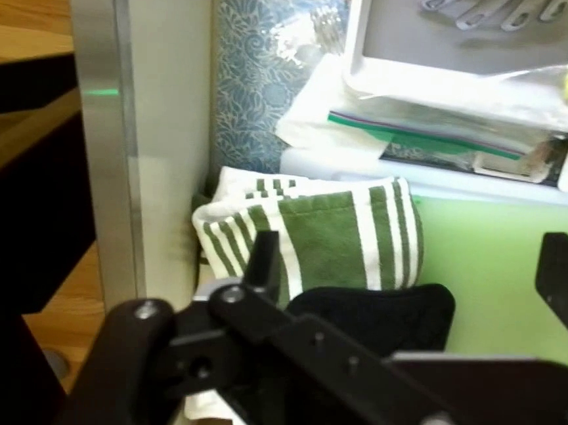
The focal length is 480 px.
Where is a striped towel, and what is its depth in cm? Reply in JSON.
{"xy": [345, 223], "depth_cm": 35.3}
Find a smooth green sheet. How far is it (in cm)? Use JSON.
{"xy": [482, 236], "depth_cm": 42.6}
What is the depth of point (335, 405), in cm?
7.8
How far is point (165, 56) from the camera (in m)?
0.27
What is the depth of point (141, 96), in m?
0.24
